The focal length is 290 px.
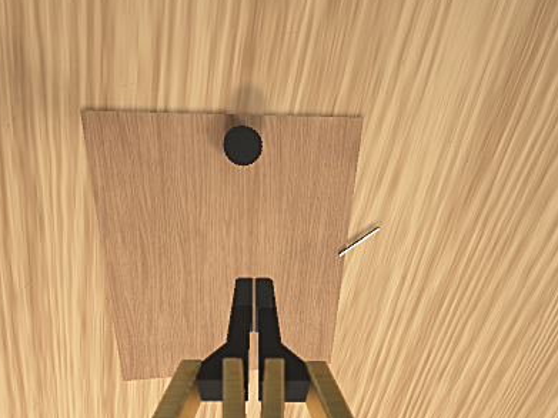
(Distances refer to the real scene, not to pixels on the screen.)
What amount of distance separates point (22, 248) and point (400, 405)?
1.678 feet

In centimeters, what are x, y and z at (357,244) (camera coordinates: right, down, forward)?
(8.6, 4.1, 32.9)

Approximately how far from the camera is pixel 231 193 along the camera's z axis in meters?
0.28

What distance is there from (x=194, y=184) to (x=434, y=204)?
258 mm

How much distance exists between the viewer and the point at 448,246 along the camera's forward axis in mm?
355

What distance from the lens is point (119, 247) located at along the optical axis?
270mm

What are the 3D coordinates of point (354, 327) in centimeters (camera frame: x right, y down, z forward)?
(9.2, 14.7, 36.3)

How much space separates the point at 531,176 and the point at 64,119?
18.71 inches

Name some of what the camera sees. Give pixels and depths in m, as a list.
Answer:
- cap (243,144): 0.249 m

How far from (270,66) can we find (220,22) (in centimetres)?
5.3

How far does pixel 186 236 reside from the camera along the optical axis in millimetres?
282

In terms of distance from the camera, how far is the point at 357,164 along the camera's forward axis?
302 mm

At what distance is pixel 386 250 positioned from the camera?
339mm

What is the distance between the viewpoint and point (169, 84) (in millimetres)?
244

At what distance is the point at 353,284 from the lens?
1.127ft
